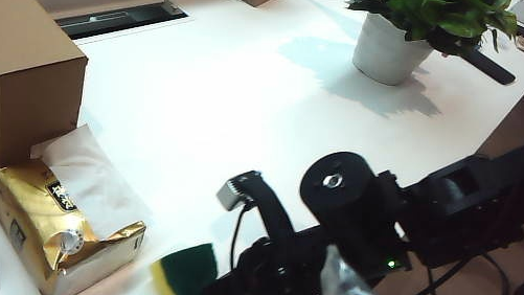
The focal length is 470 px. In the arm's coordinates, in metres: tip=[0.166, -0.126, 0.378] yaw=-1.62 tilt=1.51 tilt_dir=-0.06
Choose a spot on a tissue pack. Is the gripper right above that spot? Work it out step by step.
Tissue pack: pixel (55, 243)
Where the gripper would land: below the picture
Offset right in the picture: about -0.064 m
Offset up in the picture: about 0.226 m
Picture right, in the arm's axes = (cos(yaw), sin(yaw)) = (cos(-1.62), sin(-1.62)) = (-0.049, -0.999)
Picture up, in the arm's axes = (-sin(yaw), cos(yaw)) = (0.999, -0.049)
Move = offset right * picture right + offset up * picture up = -0.064 * (-0.049, -0.999) + 0.226 * (0.999, -0.049) = (0.229, 0.053) m
New position = tip + move = (0.166, -0.126) + (0.229, 0.053) = (0.395, -0.073) m
Distance to move = sqrt(0.229^2 + 0.053^2) = 0.235 m
Lined up (within 0.02 m)? 0.235 >= 0.02, so no
